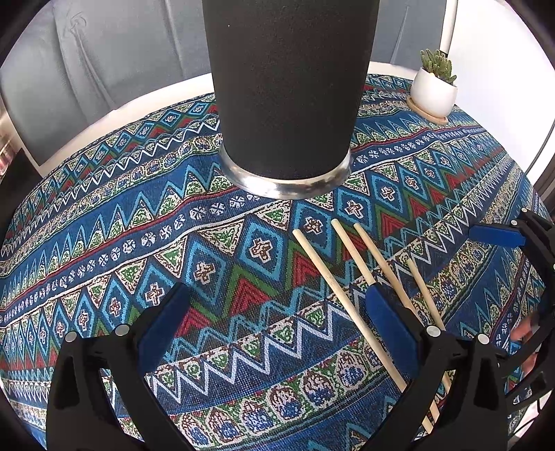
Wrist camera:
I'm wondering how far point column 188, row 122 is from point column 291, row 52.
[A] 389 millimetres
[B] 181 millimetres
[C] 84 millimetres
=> B
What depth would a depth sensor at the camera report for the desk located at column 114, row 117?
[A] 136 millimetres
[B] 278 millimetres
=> B
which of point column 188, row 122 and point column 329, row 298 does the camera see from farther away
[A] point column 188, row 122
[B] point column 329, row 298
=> A
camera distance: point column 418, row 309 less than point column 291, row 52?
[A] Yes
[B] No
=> B
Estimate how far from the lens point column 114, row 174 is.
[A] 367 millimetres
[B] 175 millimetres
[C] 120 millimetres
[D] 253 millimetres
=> B
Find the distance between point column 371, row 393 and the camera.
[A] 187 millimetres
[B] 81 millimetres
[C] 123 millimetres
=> B
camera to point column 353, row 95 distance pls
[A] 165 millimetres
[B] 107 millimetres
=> B
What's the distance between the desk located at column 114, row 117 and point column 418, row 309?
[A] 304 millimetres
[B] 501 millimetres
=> B
